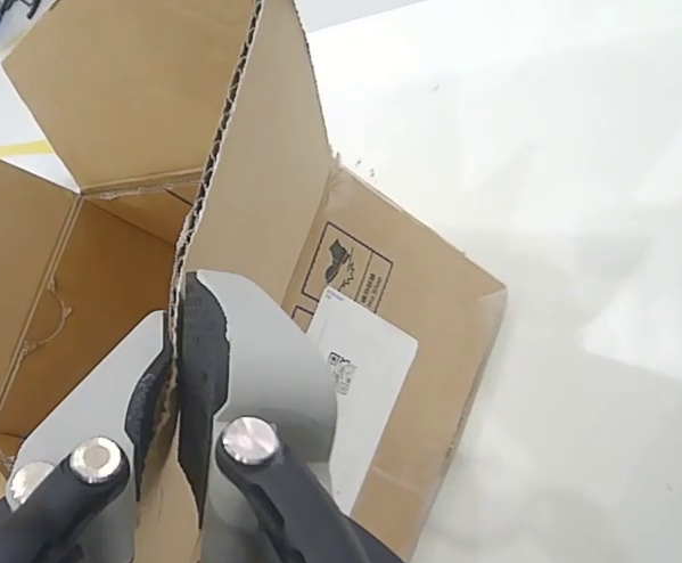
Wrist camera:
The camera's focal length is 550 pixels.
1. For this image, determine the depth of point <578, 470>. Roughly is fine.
~0.30 metres.
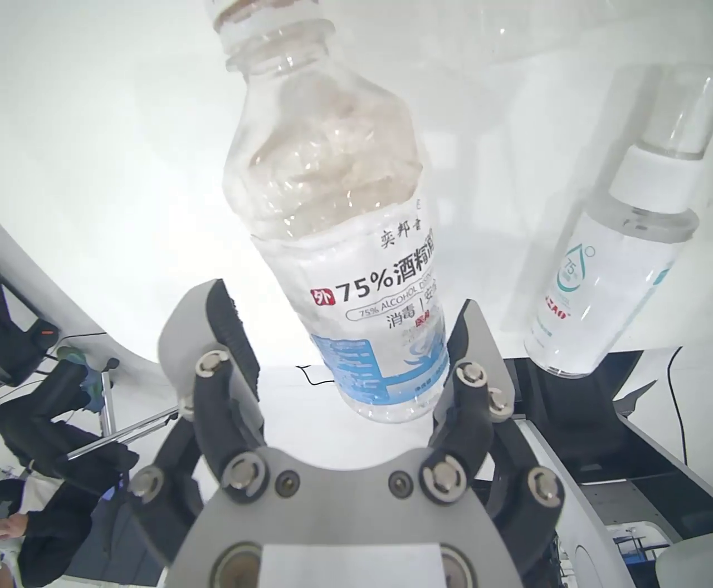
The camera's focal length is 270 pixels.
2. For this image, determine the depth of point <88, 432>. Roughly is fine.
~1.21 metres.
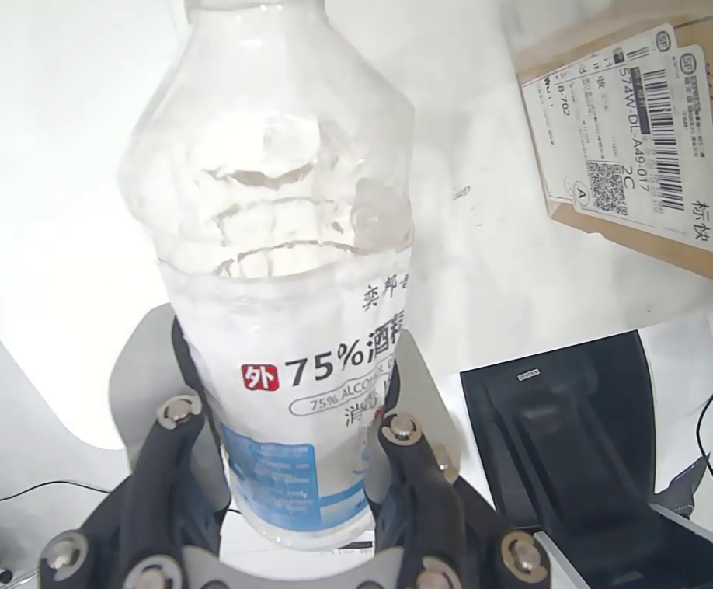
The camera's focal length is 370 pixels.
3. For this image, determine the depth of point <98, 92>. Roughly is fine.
~0.24 metres.
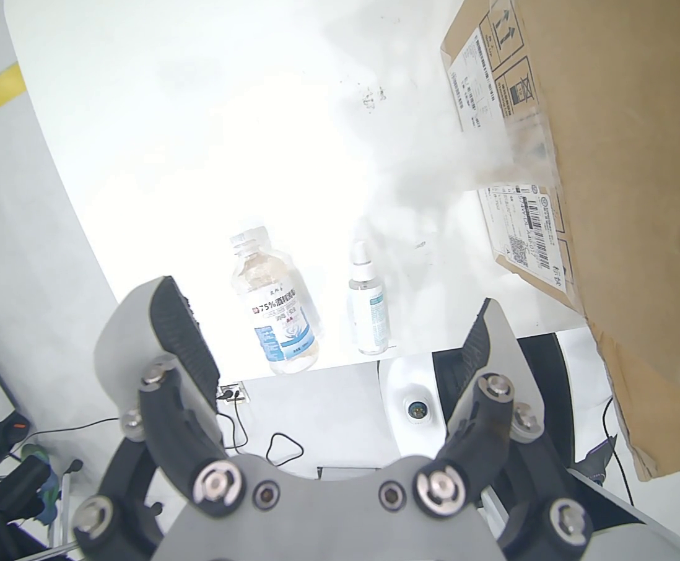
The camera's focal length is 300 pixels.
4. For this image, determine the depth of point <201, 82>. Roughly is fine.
~0.32 metres.
